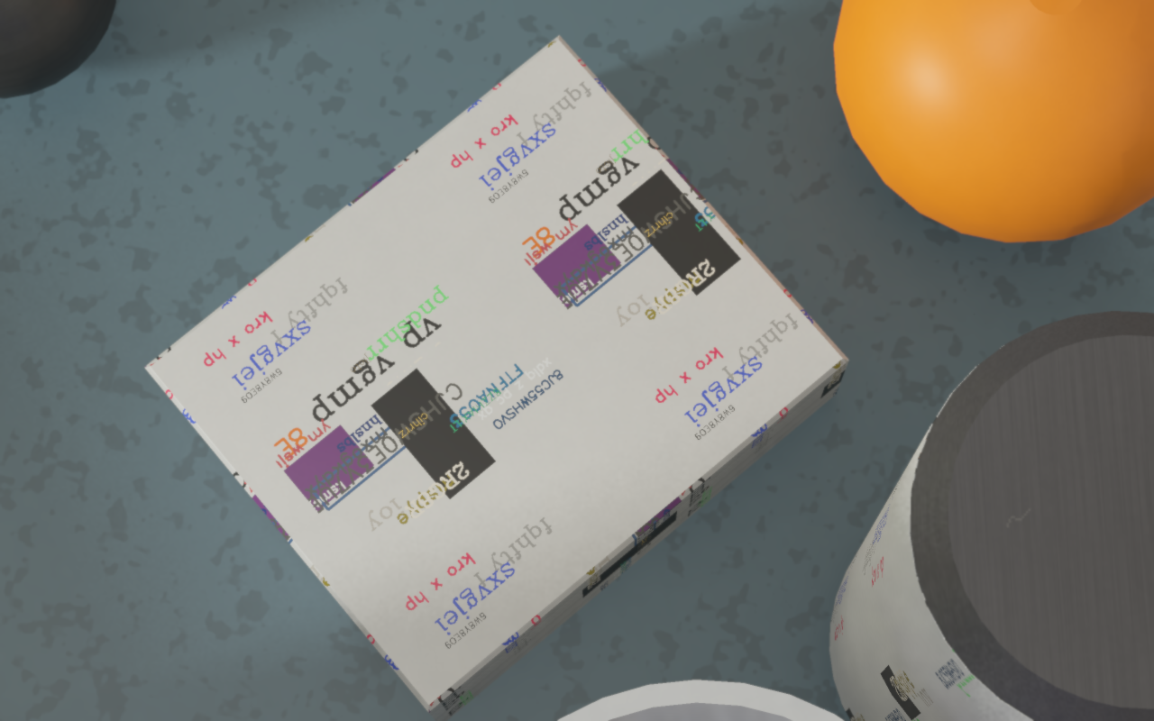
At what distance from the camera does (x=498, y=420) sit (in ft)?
1.364

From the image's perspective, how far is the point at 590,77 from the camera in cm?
42.9

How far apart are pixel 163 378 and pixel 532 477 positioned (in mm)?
63

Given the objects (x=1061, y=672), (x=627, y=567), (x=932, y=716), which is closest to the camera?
(x=1061, y=672)

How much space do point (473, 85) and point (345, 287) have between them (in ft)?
0.184

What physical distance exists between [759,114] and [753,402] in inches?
2.56

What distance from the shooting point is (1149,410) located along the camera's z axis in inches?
12.04

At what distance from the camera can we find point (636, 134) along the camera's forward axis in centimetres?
42.6

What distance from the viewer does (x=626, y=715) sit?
337mm

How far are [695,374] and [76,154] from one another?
0.122 metres

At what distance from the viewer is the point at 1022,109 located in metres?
0.398

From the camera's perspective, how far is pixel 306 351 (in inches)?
16.49

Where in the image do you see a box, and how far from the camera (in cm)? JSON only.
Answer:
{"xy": [500, 377], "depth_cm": 41.7}

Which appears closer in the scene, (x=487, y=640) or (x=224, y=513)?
(x=487, y=640)

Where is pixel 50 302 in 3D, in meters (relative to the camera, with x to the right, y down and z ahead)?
(-0.093, -0.010, 0.450)

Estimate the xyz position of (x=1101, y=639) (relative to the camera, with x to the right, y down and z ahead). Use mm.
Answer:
(62, 33, 300)

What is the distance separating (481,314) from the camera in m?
0.420

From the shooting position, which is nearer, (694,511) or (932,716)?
(932,716)
